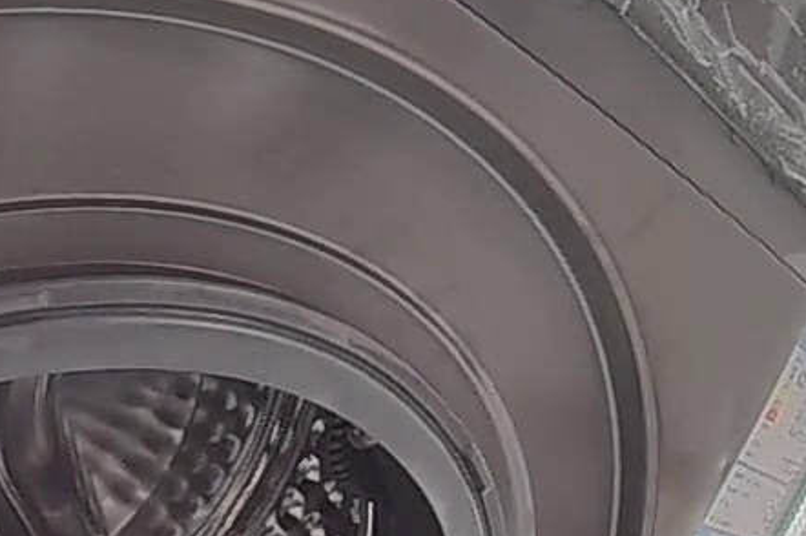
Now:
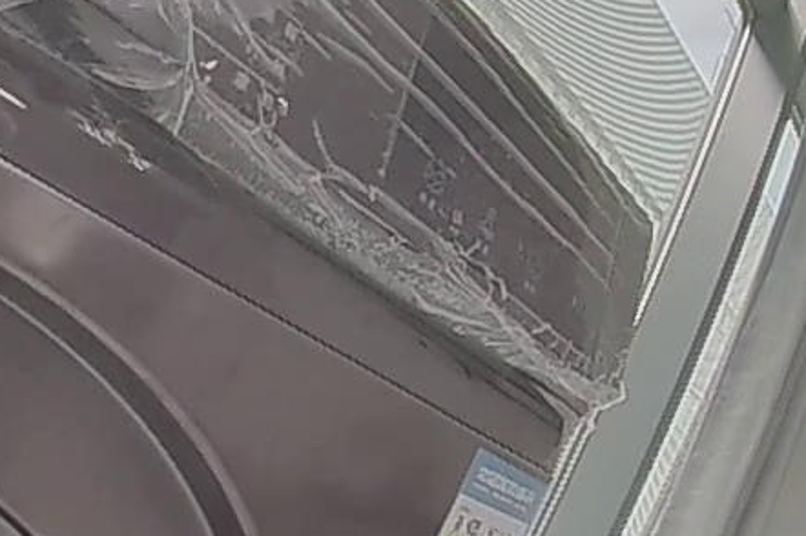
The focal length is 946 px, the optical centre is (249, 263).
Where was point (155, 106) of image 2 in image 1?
out of view
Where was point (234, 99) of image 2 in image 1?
out of view
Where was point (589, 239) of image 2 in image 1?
out of view
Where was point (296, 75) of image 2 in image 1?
out of view
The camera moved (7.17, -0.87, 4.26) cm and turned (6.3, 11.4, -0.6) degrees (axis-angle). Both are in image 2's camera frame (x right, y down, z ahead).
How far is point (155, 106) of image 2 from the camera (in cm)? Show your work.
Same point in image 1: out of view, so can't triangulate
Depth ~ 22.4 cm
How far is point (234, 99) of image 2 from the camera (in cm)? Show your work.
Same point in image 1: out of view, so can't triangulate
Depth ~ 23.4 cm
